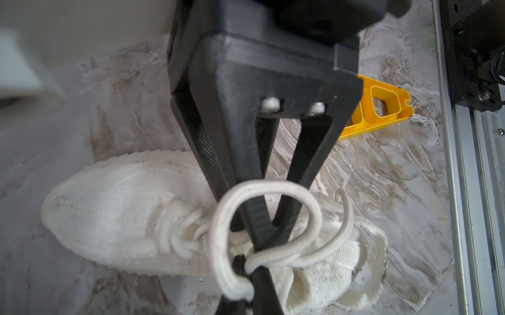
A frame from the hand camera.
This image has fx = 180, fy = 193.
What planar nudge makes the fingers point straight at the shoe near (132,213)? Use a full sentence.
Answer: Lining up the fingers on the shoe near (132,213) means moving them 7.5 cm to the left and 0.9 cm up.
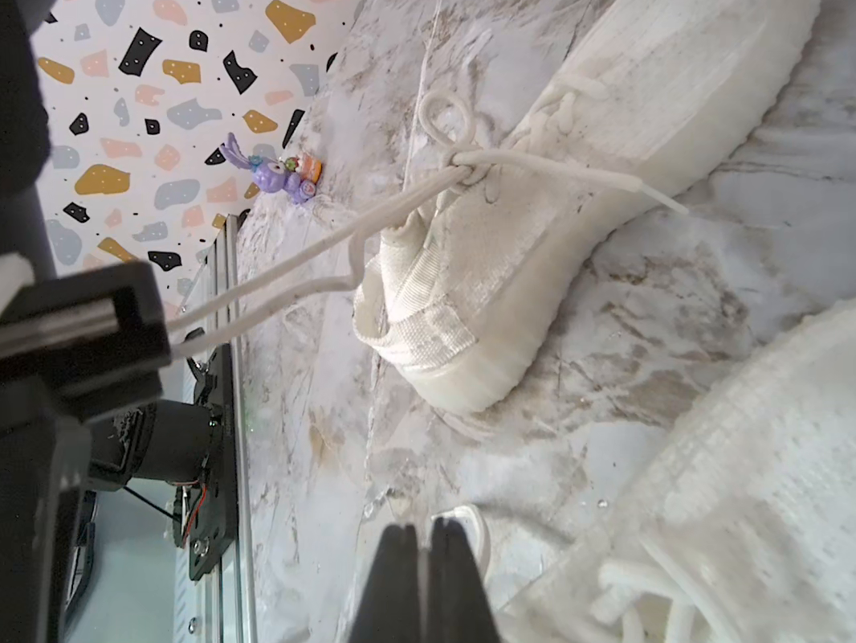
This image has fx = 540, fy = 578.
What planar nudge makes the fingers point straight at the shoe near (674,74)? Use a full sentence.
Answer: Lining up the fingers on the shoe near (674,74) means moving them 8.7 cm to the right and 5.2 cm up.
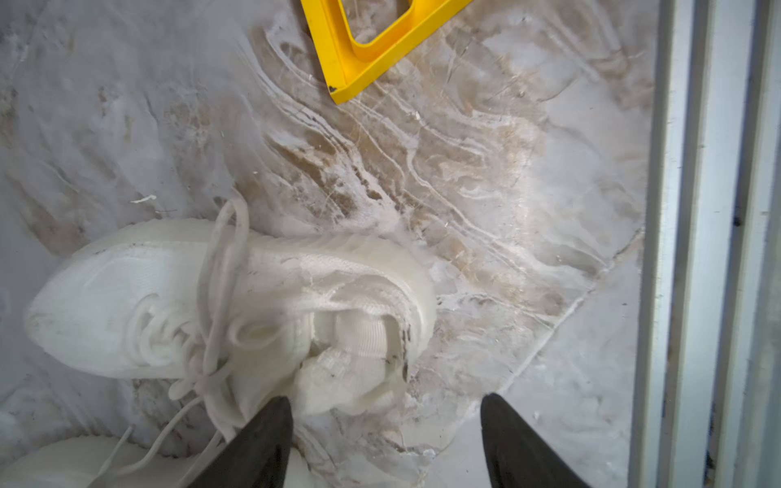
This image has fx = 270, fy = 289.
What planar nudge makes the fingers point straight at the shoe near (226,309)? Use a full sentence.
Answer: Lining up the fingers on the shoe near (226,309) means moving them 7.6 cm to the left and 0.7 cm up.
